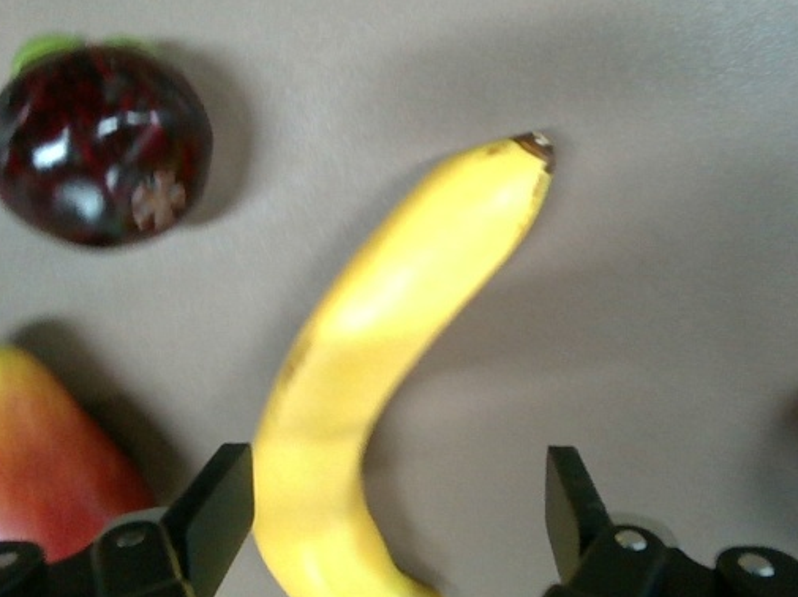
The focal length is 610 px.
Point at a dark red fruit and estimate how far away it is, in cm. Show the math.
Location: (95, 139)
Opposite edges: (96, 46), (96, 245)
Size in the image = 245 - 46 = 199 px
Actual size ≈ 5.5 cm
Depth = focal length × actual size / size in the image = 610 × 5.5 / 199 = 16.9 cm
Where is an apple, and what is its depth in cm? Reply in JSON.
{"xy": [22, 466], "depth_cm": 18.8}
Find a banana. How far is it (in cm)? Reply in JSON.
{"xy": [454, 229], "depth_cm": 18.0}
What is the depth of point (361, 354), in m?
0.184
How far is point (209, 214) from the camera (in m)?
0.216
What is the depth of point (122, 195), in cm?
16.6
